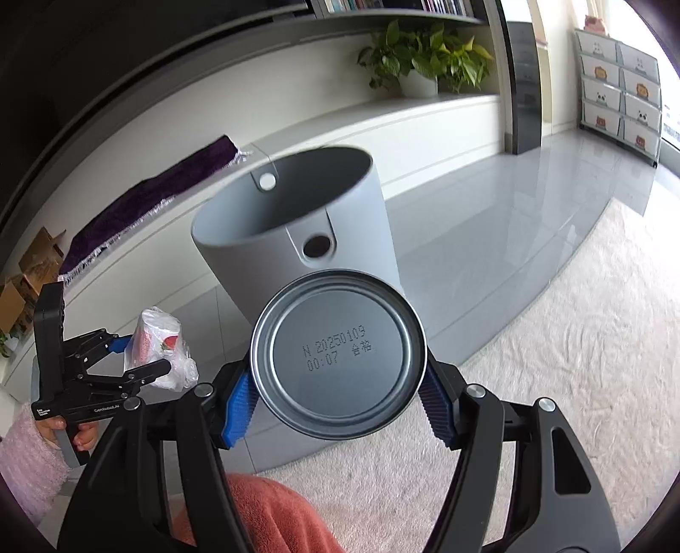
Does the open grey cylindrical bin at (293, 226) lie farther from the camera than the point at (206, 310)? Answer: No
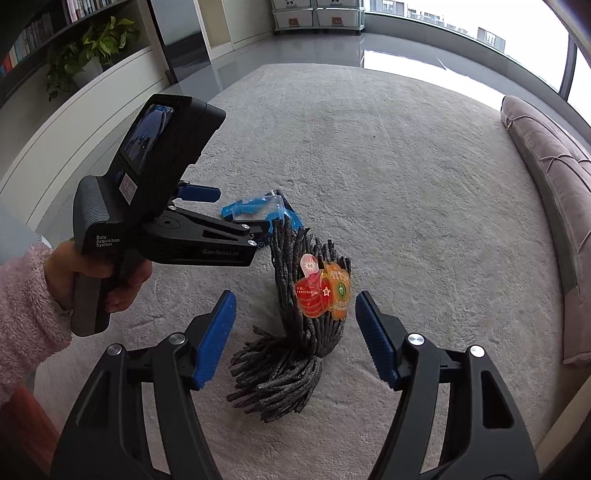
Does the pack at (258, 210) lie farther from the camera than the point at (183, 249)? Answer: Yes
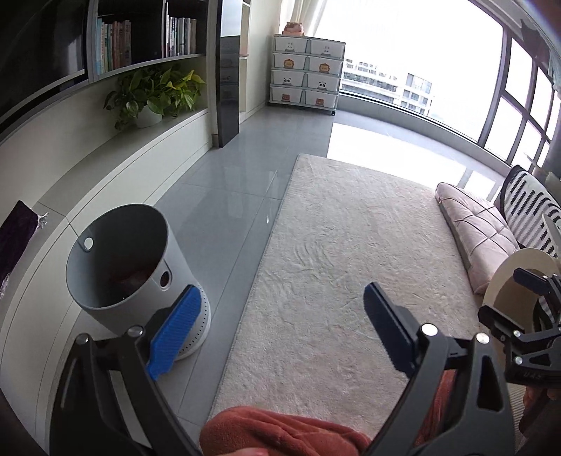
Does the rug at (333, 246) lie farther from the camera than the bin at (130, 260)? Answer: Yes
